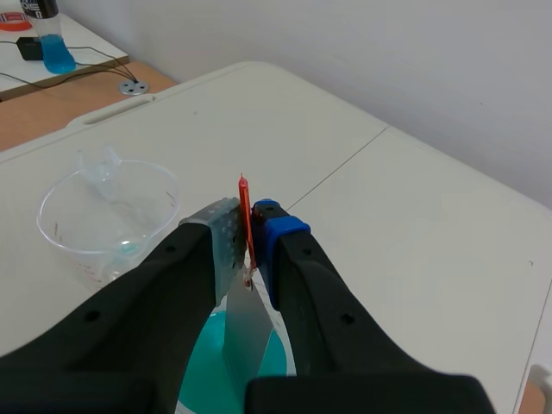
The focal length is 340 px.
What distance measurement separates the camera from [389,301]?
0.320m

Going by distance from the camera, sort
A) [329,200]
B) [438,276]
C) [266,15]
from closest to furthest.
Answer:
[438,276], [329,200], [266,15]

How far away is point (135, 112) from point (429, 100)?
1.443 feet

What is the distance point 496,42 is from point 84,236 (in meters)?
0.542

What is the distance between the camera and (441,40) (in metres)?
0.475

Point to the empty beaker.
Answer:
(104,216)

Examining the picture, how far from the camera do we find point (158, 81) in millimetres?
913

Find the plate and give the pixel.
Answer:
(246, 337)

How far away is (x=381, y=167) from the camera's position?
45.2 cm

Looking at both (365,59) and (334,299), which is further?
(365,59)

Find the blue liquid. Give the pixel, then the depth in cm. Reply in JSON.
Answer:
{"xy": [205, 372], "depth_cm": 22.4}

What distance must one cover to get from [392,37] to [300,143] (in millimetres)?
232

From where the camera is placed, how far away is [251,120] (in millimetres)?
482

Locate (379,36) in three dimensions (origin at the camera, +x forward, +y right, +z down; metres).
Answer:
(0.526, 0.156, -0.265)

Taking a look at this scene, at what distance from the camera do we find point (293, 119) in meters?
0.498

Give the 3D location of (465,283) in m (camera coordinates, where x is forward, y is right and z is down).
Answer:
(0.346, 0.191, 0.081)

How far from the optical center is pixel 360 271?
1.111 ft

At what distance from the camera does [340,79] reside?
0.610 meters

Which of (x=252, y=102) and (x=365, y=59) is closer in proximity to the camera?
(x=252, y=102)

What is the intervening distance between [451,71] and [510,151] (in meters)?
0.148
